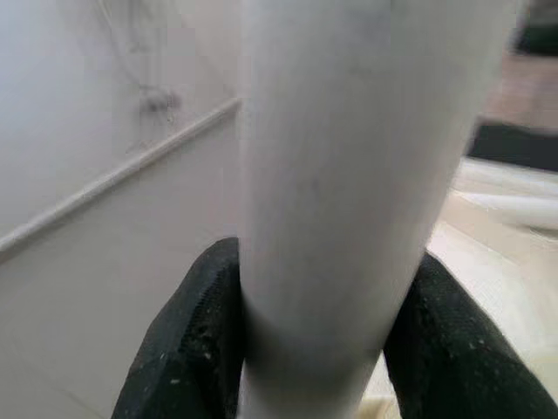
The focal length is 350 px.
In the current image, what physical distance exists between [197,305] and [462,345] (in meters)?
0.05

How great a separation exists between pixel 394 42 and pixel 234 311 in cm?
5.5

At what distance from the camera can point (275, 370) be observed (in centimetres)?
7.2

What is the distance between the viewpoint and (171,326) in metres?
0.06

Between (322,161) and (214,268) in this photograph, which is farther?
(214,268)

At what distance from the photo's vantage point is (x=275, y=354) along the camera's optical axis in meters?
0.07

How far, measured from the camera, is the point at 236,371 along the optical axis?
0.07 meters

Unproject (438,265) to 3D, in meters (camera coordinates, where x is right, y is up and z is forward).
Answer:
(0.034, -0.013, 0.076)

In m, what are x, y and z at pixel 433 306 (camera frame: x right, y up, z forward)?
(0.027, -0.018, 0.062)

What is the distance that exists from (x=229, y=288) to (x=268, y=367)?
20mm

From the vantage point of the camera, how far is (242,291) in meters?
0.07

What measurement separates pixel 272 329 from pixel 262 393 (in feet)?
0.08

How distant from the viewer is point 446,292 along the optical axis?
6.6 cm

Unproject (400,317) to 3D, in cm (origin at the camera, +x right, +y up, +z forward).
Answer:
(2.4, -2.2, 6.9)

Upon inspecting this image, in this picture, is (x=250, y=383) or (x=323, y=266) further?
(x=250, y=383)

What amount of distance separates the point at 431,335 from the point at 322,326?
0.062 ft

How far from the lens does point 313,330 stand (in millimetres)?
63

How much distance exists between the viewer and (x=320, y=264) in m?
0.06

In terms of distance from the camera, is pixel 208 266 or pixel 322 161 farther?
pixel 208 266

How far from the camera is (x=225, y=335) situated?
0.209 ft
